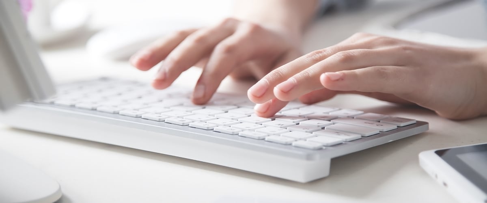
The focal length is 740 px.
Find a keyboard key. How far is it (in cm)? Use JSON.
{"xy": [366, 124], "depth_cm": 40.1}
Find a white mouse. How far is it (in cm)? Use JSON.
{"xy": [133, 37], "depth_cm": 64.2}
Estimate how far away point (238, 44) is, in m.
0.51
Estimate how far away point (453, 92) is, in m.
0.44
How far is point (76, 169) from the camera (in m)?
0.39
